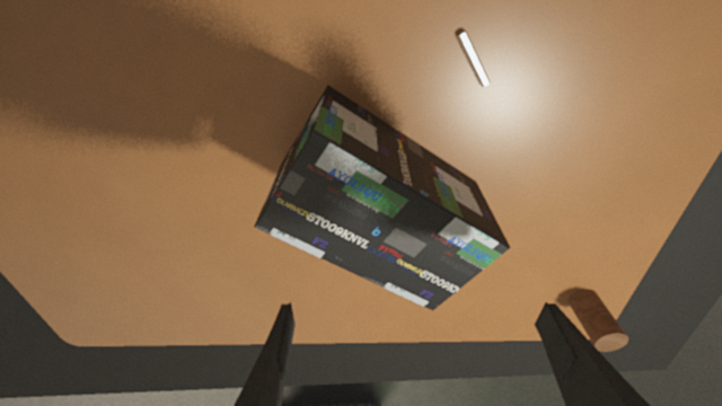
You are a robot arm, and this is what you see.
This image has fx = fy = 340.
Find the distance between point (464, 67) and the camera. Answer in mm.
185 mm
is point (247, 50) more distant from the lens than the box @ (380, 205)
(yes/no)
yes
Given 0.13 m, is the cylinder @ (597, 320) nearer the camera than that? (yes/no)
no
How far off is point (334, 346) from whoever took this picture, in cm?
33.8 cm
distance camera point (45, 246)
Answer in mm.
264 mm
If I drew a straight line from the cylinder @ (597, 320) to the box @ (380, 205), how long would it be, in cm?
22.2 cm
